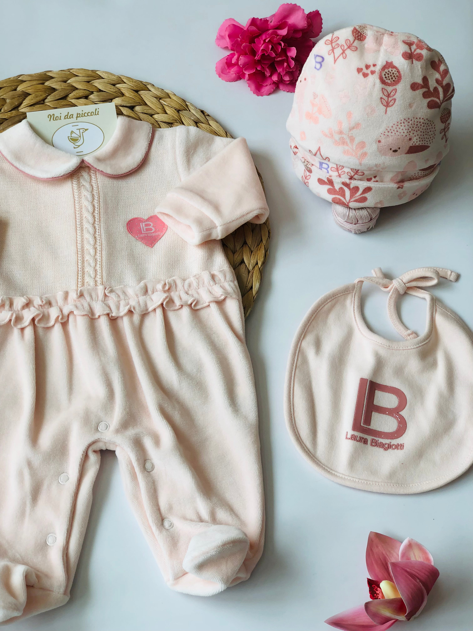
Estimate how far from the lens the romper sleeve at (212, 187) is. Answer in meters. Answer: 0.725 meters
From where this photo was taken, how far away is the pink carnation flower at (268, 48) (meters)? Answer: 0.793 meters
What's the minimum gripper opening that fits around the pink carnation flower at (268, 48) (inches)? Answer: 3.1 inches
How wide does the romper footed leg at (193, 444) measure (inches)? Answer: 4.4 inches
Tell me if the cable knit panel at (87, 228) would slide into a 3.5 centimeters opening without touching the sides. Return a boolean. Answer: true
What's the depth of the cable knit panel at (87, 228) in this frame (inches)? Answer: 28.3 inches
